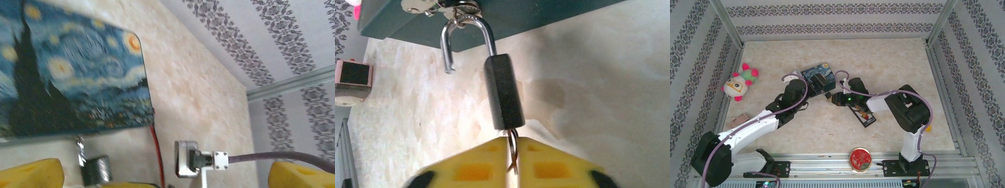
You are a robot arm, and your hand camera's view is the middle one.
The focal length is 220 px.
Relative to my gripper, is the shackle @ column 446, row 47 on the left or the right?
left
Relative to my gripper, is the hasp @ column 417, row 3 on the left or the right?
left
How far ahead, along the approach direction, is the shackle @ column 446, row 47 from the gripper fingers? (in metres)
about 0.030 metres
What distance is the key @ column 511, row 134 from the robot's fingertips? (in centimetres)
about 0.9 centimetres
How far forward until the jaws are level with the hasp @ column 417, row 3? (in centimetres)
about 2.8 centimetres
